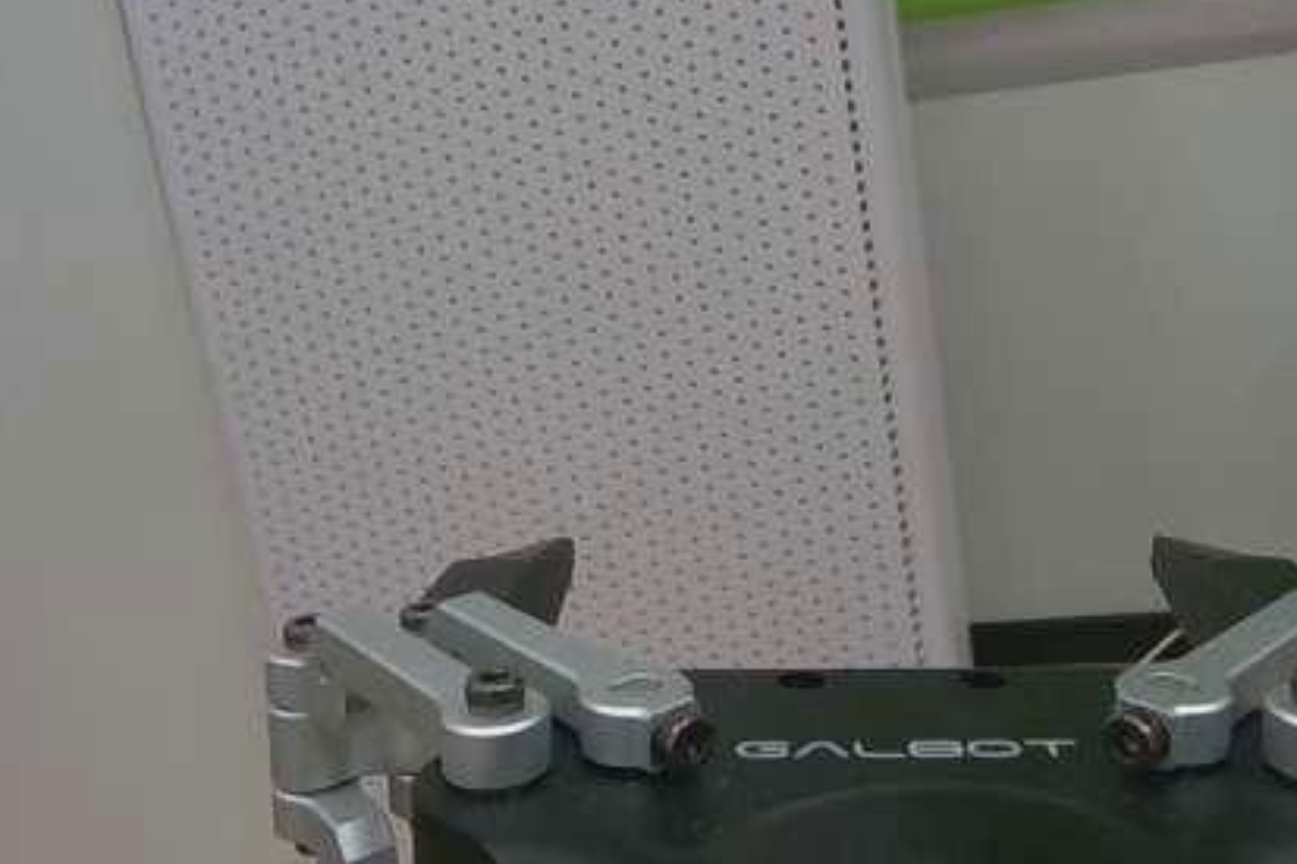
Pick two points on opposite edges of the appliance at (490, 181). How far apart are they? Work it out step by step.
Real size ~ 53.9 cm
Edge pixels: (174, 226), (904, 123)
Apparent size = sqrt((904 - 174)**2 + (226 - 123)**2) = 737 px
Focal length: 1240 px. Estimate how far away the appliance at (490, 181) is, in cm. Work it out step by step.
Depth = focal length * real size / apparent size = 1240 * 53.9 / 737 = 90.7 cm
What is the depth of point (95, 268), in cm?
96.8
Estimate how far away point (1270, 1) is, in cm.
126.6
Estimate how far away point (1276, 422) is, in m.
1.364
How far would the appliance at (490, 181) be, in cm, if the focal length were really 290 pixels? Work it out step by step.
Depth = focal length * real size / apparent size = 290 * 53.9 / 737 = 21.2 cm
